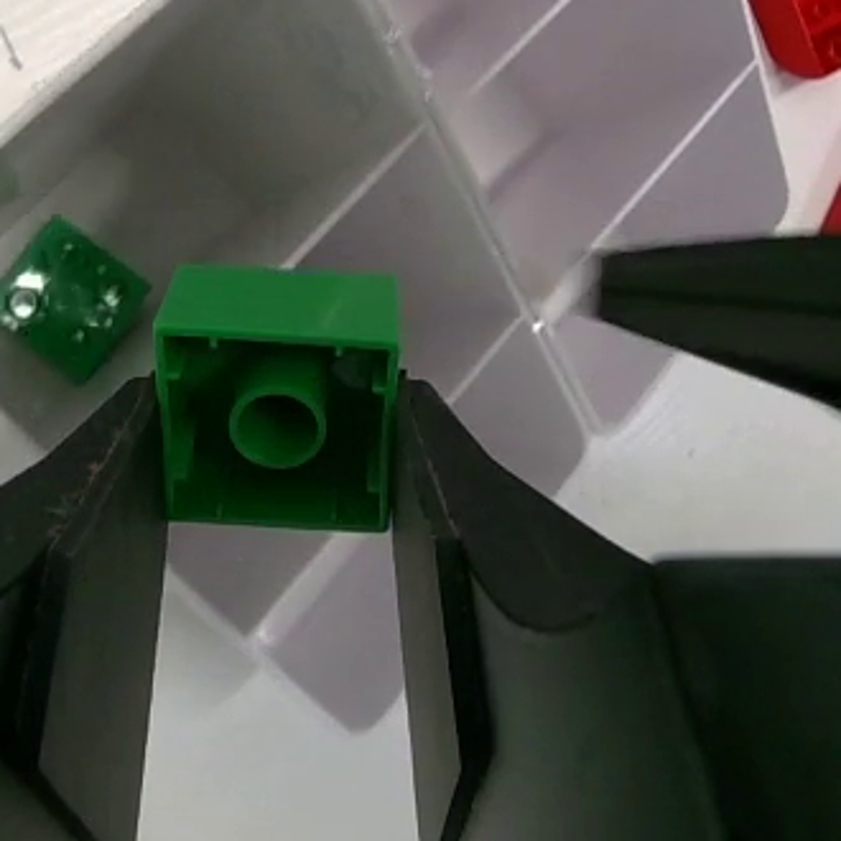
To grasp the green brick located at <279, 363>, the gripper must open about 31 mm.
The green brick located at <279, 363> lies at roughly 133 mm from the camera.
